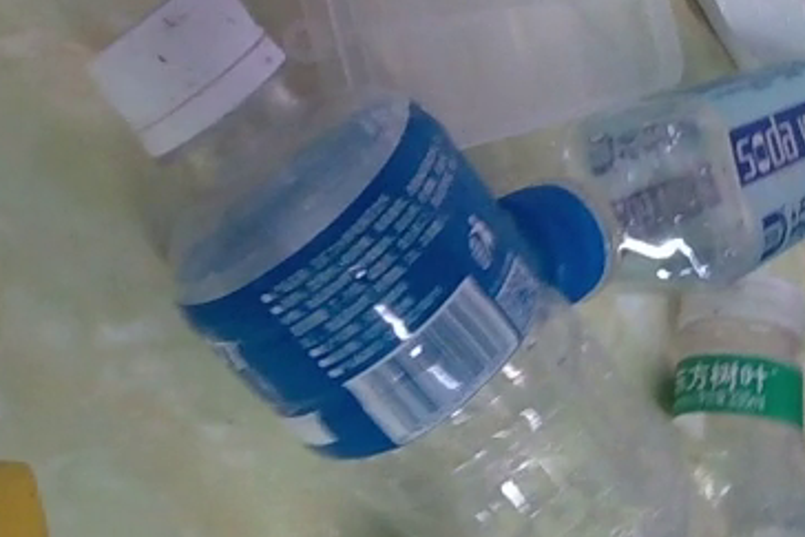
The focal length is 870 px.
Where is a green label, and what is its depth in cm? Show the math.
Location: (755, 385)
Opposite edges: (675, 381), (802, 394)
Apparent size = √((802 - 675)² + (394 - 381)²) = 128 px
Real size ≈ 3.9 cm
Depth = focal length · real size / apparent size = 870 · 3.9 / 128 = 26.5 cm
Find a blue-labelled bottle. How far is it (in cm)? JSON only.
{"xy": [352, 268], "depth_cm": 14.8}
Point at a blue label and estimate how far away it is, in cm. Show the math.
Location: (377, 330)
Opposite edges: (270, 403), (494, 205)
Apparent size = √((494 - 270)² + (403 - 205)²) = 299 px
Real size ≈ 5.6 cm
Depth = focal length · real size / apparent size = 870 · 5.6 / 299 = 16.3 cm
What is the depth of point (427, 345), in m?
0.15
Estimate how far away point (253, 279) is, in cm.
14.8
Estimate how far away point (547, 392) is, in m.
0.17
